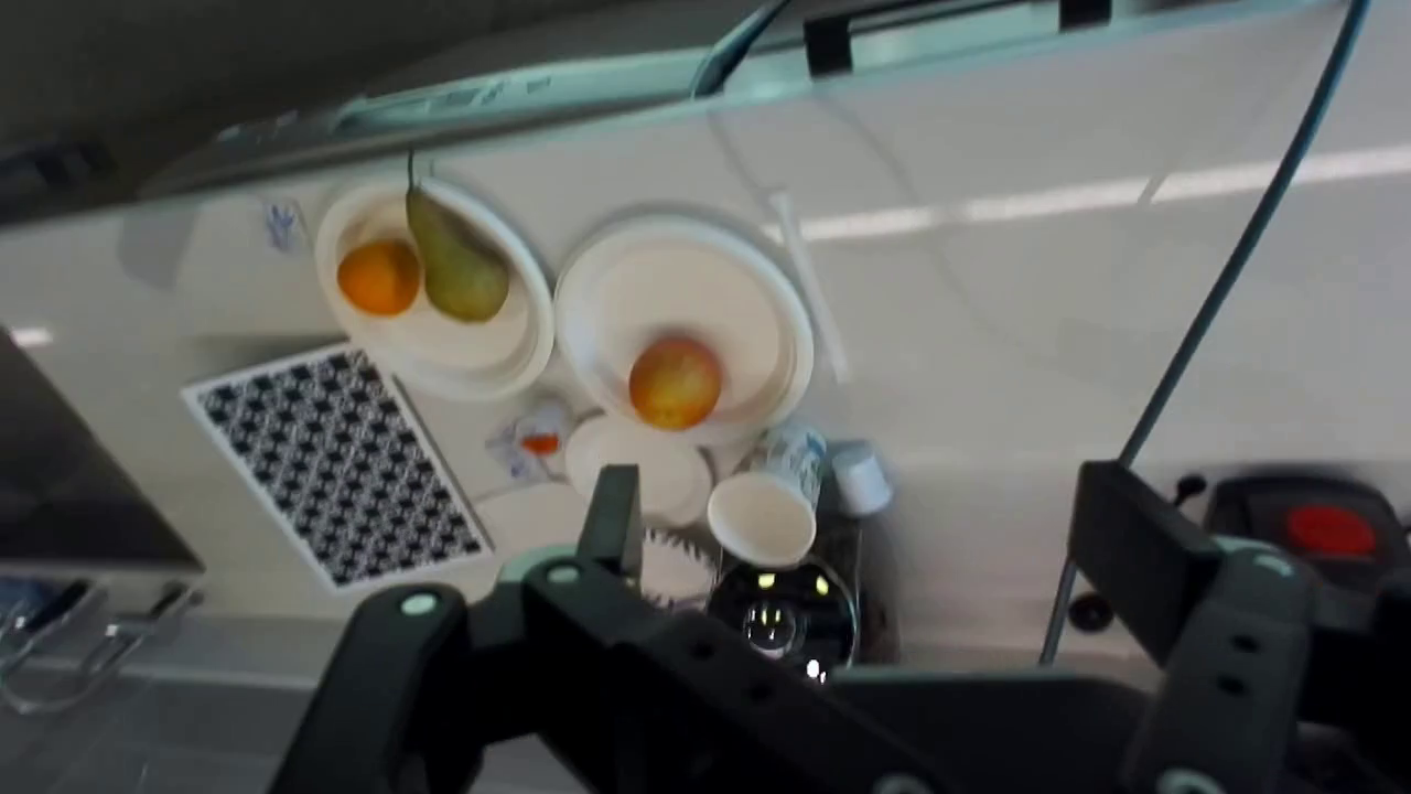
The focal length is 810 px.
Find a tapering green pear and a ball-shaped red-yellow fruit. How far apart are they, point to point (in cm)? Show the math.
Tapering green pear: at (465, 270), depth ≈ 67.8 cm
Ball-shaped red-yellow fruit: at (676, 383), depth ≈ 66.0 cm
Difference in the image plane ≈ 20.1 cm
Depth difference = 67.8 − 66.0 = 1.8 cm
Total distance = √(difference in the image plane² + depth difference²) = √(20.1² + 1.8²) = 20.2 cm
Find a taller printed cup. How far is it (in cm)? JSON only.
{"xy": [792, 463], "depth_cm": 65.0}
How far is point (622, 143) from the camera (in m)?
0.616
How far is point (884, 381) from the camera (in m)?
0.684
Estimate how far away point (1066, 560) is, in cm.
74.5
